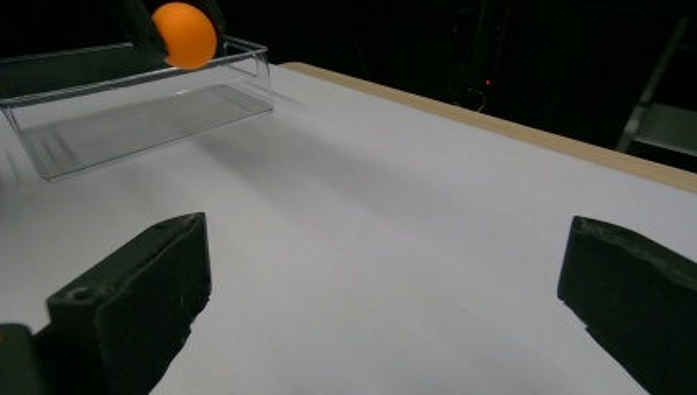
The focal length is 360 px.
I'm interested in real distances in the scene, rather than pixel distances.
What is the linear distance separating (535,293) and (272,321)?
15.7 cm

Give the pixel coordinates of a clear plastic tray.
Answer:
(124,116)

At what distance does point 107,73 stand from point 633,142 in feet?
5.199

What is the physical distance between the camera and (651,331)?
0.221 ft

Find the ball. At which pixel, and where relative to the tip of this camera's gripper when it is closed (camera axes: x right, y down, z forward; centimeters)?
(186, 33), offset (-10.9, -10.8, 10.9)

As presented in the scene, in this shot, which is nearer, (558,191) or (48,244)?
(48,244)

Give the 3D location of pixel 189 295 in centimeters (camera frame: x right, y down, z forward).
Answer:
(-3.4, 2.1, 7.7)

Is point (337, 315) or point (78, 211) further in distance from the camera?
point (78, 211)

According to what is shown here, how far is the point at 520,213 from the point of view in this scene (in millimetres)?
280

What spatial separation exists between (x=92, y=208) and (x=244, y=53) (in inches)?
9.21

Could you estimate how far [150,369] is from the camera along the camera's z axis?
2.48 inches

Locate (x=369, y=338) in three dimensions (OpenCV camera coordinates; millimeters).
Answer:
(11, 76, 193)

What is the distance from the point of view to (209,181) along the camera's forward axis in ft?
1.070

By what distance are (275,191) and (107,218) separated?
134 millimetres

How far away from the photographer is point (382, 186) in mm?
314

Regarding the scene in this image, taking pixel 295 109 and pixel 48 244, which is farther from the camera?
pixel 295 109

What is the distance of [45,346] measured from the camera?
0.051 meters

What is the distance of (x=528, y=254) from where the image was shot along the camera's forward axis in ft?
0.796

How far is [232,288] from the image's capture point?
0.222 metres
